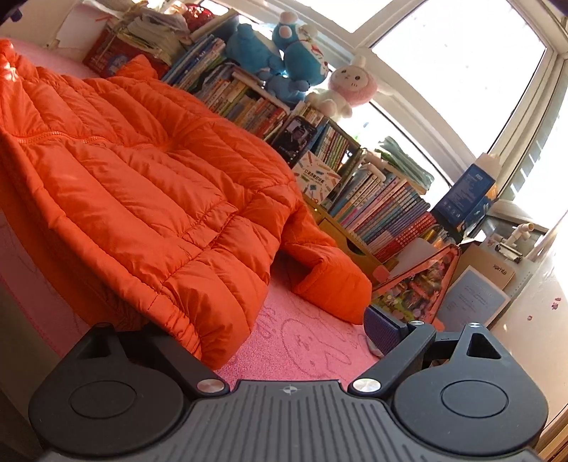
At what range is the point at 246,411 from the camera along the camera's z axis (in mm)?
48

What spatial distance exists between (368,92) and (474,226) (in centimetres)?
53.4

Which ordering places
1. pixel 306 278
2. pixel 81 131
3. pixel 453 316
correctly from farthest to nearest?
pixel 453 316
pixel 306 278
pixel 81 131

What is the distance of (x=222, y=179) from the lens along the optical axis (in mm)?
296

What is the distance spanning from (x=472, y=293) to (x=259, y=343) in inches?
23.11

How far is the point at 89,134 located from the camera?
187 mm

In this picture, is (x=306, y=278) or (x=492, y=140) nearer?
(x=306, y=278)

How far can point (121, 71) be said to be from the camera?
339mm

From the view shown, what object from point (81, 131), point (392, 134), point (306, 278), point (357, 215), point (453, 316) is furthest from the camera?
point (392, 134)

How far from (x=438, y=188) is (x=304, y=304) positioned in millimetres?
793

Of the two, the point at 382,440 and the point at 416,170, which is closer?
the point at 382,440

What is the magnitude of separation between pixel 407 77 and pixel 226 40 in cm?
61.3

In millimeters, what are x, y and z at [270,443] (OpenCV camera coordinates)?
(-4, 36, 39)

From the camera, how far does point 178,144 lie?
32.9 cm

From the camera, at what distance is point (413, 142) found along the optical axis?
80.7 centimetres

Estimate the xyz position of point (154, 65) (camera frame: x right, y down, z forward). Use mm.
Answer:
(-380, -501, 545)

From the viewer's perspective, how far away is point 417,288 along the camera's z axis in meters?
0.54

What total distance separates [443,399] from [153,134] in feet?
1.28

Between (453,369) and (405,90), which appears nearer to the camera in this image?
(453,369)

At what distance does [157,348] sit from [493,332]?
64.3cm

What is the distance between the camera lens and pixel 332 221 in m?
0.68

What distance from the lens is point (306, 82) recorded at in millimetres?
624

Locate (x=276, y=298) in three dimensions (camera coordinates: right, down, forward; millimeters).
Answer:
(-15, 57, 282)
